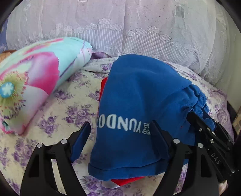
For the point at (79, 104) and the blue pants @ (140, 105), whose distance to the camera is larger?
point at (79, 104)
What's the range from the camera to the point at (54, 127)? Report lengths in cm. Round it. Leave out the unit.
15
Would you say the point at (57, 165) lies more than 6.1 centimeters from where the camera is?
yep
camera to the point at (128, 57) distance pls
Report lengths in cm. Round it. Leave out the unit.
14
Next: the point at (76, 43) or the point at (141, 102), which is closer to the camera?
point at (141, 102)
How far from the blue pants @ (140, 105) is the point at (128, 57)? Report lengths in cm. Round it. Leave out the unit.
8
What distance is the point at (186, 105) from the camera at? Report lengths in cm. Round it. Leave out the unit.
11
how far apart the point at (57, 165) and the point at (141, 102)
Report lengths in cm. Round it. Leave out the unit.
17
